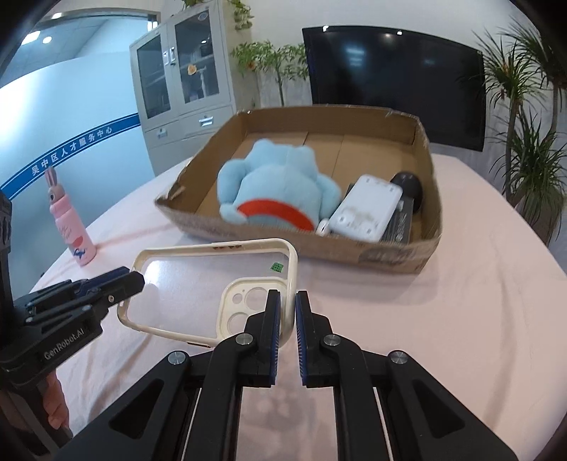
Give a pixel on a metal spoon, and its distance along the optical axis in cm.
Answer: can't see any metal spoon
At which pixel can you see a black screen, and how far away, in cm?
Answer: [393, 78], 84 cm
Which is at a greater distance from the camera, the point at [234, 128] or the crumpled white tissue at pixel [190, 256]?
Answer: no crumpled white tissue in view
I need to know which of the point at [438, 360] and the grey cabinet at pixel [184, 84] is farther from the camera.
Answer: grey cabinet at pixel [184, 84]
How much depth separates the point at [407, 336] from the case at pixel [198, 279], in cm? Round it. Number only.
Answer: 12
